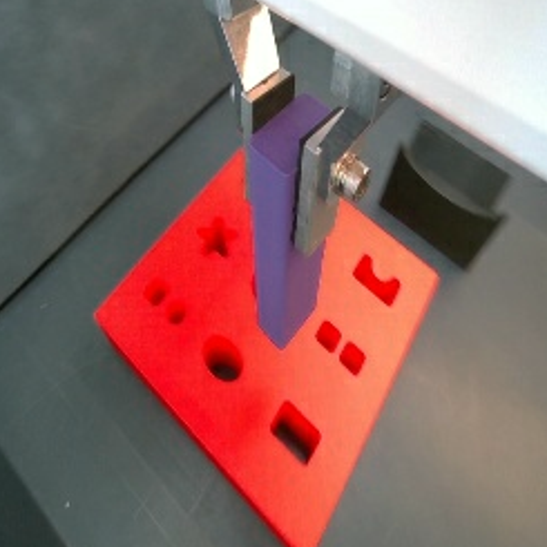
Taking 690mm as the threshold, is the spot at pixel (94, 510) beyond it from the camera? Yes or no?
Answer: No
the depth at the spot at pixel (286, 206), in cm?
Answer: 13.4cm
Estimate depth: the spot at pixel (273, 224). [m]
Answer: 0.144m
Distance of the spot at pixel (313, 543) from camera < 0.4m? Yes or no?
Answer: Yes
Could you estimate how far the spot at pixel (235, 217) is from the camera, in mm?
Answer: 352mm
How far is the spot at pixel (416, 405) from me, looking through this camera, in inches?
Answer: 13.3in
